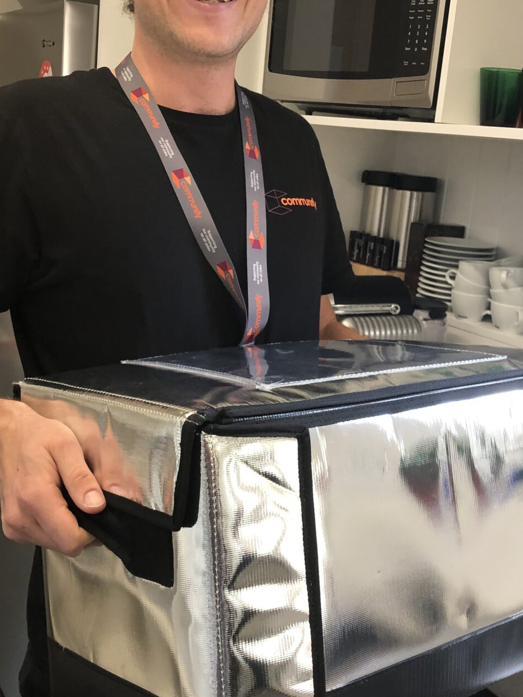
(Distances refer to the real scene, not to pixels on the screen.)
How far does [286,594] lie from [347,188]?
64.7 inches

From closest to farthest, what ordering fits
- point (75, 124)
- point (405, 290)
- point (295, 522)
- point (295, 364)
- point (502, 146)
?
point (295, 522) < point (295, 364) < point (75, 124) < point (405, 290) < point (502, 146)

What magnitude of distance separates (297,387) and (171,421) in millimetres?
102

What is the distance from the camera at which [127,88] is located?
1.04 metres

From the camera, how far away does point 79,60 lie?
1977 mm

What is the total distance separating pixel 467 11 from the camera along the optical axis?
148cm

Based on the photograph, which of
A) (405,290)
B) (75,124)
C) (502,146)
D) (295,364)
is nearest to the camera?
(295,364)

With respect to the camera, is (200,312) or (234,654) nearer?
(234,654)

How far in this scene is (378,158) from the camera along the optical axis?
2134mm

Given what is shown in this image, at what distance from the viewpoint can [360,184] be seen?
2128 millimetres

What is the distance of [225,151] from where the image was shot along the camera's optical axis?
3.54ft

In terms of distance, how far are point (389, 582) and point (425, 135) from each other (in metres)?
1.59

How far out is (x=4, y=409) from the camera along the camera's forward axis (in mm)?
686

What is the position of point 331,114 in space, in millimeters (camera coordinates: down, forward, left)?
(-507, 1916, -152)

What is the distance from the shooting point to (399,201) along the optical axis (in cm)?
201

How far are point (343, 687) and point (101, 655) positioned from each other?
7.2 inches

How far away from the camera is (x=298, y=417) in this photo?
0.58 metres

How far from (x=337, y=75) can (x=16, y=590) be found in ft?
4.25

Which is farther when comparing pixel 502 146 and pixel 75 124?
pixel 502 146

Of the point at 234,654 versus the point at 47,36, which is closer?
the point at 234,654

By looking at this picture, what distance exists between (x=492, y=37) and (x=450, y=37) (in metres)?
0.08

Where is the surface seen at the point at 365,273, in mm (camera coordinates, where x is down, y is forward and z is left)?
(-175, 2062, -243)

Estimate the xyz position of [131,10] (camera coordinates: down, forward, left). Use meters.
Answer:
(-0.43, 1.13, 0.17)
